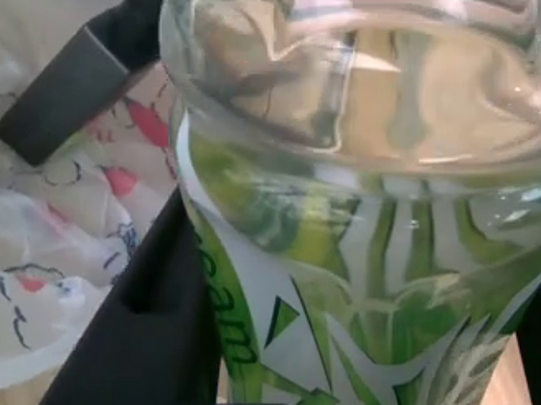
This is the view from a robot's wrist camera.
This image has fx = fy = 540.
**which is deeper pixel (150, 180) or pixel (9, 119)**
Farther: pixel (150, 180)

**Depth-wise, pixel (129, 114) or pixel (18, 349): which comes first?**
Pixel (18, 349), by the look of it.

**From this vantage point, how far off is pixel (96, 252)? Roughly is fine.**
321mm, roughly.

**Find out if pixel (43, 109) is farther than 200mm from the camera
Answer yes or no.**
yes

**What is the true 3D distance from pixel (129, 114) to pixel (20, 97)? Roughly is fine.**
Approximately 108mm.

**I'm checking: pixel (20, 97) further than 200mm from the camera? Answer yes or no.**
yes

